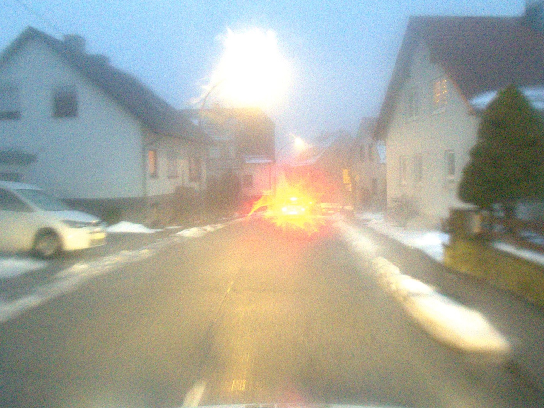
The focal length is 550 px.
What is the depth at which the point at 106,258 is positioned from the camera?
507 inches

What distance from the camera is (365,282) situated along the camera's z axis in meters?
10.1

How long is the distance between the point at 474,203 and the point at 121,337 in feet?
22.2

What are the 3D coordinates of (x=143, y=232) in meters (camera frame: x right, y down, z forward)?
(-5.02, 1.06, 21.35)

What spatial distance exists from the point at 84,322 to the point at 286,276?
4.90 meters

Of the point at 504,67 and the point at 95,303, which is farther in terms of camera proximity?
the point at 504,67

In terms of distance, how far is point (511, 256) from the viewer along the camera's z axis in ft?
28.1

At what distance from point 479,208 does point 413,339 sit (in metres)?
4.75

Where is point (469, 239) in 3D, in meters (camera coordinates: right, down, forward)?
(3.66, 0.63, 10.28)

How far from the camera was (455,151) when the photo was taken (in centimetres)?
2133

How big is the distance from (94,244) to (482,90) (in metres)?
13.9

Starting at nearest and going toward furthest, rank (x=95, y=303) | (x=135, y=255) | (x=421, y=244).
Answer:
(x=95, y=303), (x=135, y=255), (x=421, y=244)

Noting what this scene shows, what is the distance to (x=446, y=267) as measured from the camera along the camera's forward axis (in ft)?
36.6

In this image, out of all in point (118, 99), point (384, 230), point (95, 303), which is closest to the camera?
point (95, 303)

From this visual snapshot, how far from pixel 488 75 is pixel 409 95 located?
644 centimetres

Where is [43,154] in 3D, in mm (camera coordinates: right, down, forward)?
(-10495, -2151, 24954)

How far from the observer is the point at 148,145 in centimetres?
2500

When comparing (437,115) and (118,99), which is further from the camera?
(118,99)

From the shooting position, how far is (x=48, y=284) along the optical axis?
30.7 feet

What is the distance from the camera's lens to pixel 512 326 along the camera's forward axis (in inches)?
255

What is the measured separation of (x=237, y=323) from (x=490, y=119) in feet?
20.6

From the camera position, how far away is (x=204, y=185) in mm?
35799

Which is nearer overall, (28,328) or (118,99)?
(28,328)
